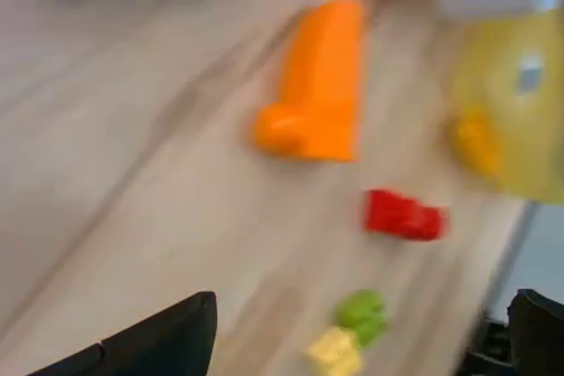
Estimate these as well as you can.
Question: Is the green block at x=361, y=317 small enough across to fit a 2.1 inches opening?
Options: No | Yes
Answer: Yes

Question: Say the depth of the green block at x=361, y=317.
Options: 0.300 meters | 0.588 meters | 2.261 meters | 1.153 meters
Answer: 0.300 meters

